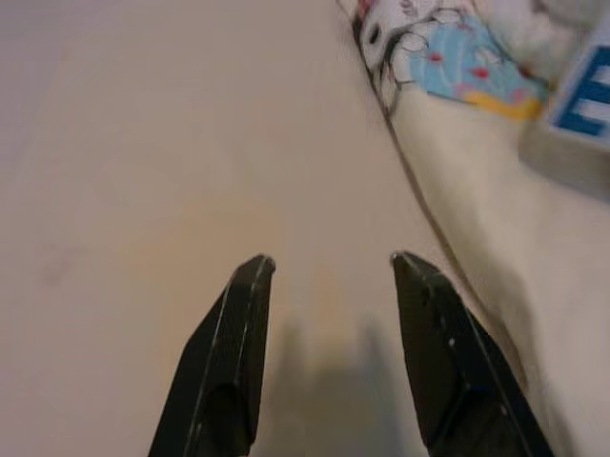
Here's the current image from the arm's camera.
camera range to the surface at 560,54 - 285 millimeters
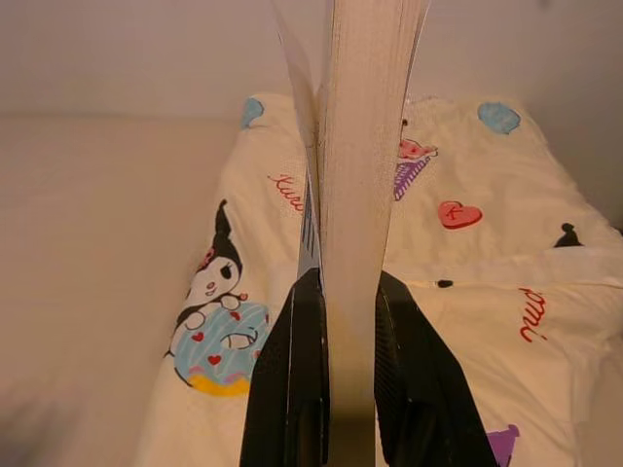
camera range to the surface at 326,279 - 77 millimeters
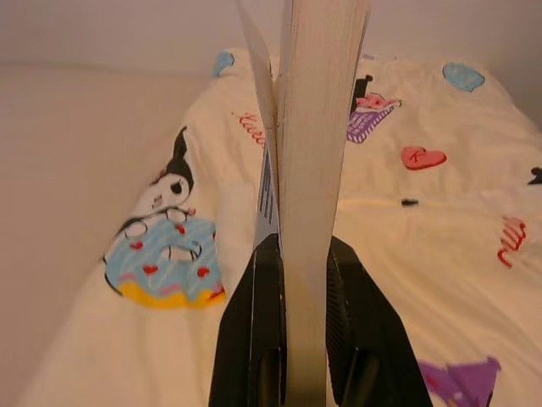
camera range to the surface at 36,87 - 784 millimeters
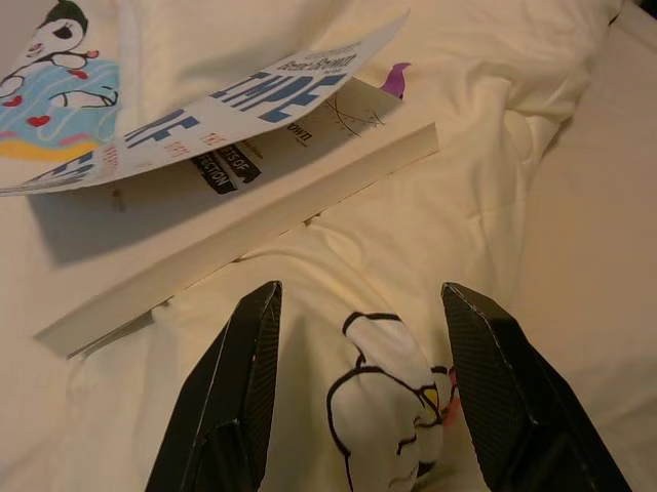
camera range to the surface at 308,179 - 199 millimeters
